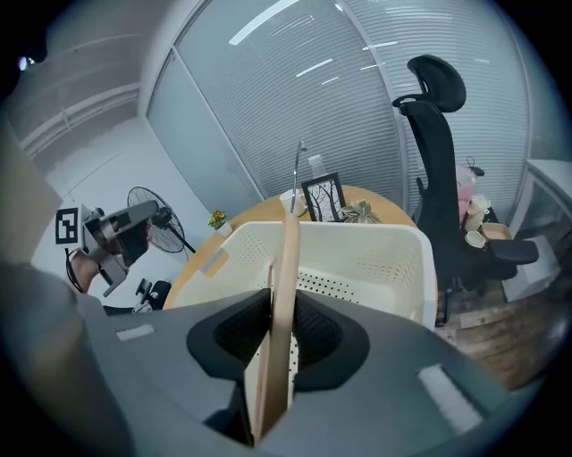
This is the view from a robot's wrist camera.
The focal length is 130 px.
Q: Find the basket. Give the pixel, then the depth in cm.
A: (358, 230), 16.9 cm
